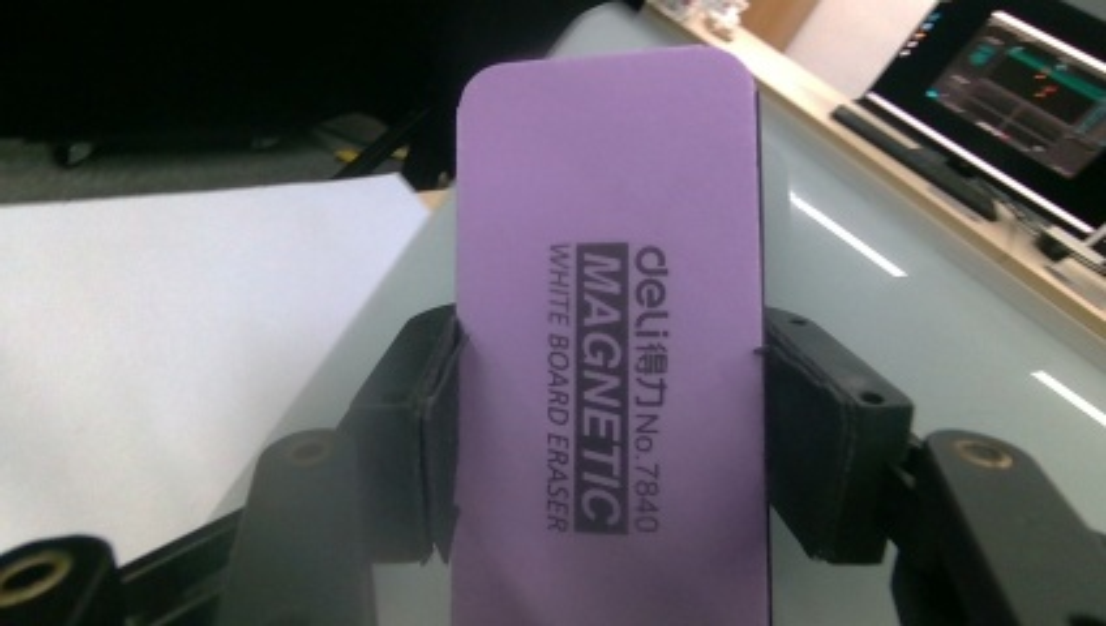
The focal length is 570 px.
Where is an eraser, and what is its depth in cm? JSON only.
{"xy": [611, 536], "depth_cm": 7.9}
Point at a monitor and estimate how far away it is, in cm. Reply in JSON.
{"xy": [989, 87], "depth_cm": 132.9}
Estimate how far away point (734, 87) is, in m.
0.081
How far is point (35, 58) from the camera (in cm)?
106.2
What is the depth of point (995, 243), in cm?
113.3
